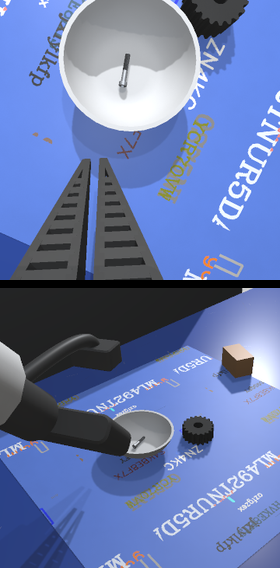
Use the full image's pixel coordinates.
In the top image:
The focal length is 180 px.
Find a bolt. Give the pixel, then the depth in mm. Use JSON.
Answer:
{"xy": [124, 71], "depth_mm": 134}

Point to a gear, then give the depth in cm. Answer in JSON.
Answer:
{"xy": [212, 15], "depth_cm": 13.7}

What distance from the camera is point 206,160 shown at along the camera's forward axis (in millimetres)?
160

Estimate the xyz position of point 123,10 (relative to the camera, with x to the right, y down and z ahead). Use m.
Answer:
(-0.012, -0.089, 0.125)

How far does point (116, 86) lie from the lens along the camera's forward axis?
139mm

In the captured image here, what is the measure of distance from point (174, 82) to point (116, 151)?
0.067 m

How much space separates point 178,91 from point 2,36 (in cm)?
13.7

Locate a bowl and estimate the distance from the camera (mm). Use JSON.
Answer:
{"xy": [149, 67], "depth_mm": 143}

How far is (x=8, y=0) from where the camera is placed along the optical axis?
123 mm

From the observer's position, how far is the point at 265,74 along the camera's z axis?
16.8 centimetres

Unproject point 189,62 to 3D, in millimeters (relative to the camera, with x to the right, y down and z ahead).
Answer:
(32, -53, 131)

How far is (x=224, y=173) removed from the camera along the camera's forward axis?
0.539ft

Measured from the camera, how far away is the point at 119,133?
14.4 centimetres

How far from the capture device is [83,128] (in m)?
0.138

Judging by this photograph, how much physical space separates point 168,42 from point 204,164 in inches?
3.90

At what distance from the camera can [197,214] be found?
0.161 meters
